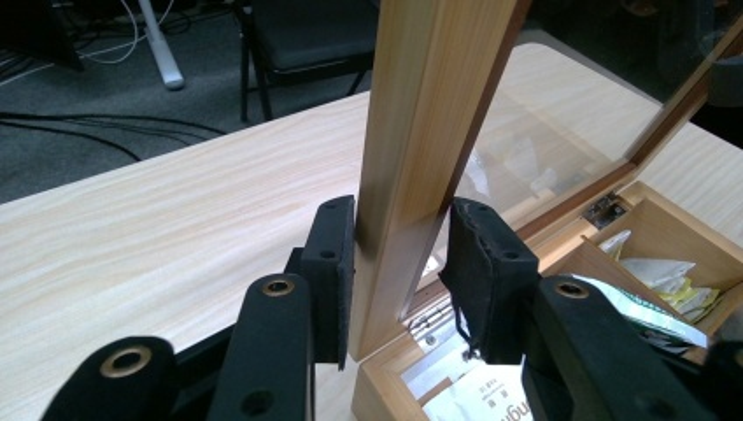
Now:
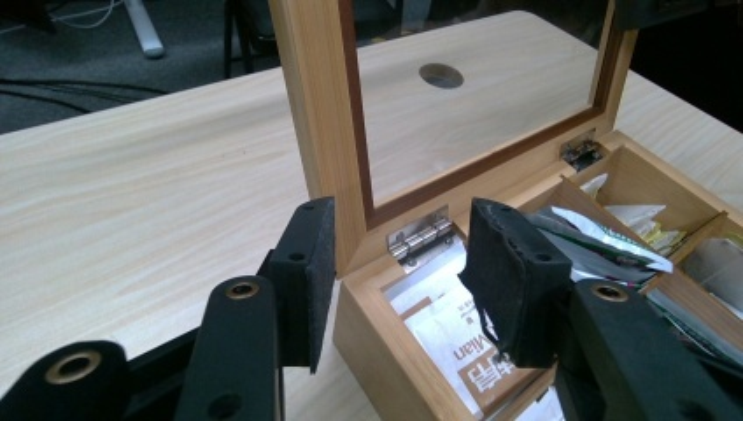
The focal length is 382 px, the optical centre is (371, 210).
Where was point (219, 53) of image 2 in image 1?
[237, 82]
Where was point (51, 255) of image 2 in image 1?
[75, 320]
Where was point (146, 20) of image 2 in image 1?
[167, 53]
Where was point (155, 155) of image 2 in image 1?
[174, 211]
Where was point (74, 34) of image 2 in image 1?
[100, 69]
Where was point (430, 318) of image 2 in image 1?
[450, 401]
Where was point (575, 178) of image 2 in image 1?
[596, 237]
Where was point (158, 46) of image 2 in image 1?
[178, 78]
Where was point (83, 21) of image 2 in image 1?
[109, 57]
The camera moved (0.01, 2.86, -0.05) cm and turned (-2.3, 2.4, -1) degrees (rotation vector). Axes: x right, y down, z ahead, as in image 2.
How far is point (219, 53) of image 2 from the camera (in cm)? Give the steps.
Same point in image 1: (237, 82)
Lens distortion: small
Corrected for the turn = (237, 82) rotated by (2.3, -2.4, 1) degrees = (219, 60)
Shift in y = 60 - 53 = 7 px, too small to triangulate
Depth: about 146.4 cm
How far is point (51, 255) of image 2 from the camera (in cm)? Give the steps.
Same point in image 1: (75, 320)
Lens distortion: small
Corrected for the turn = (75, 320) rotated by (2.3, -2.4, 1) degrees = (50, 302)
Shift in y = 302 - 255 = 47 px
Pixels from centre = 302 - 210 = 92 px
Depth = (focal length * move down - pixels from centre * move ahead) / shift = (382 * 2.86 - 92 * (-0.05)) / 47 = (1092.52 - (-4.6)) / 47 = 1097.12 / 47 = 23.3 cm
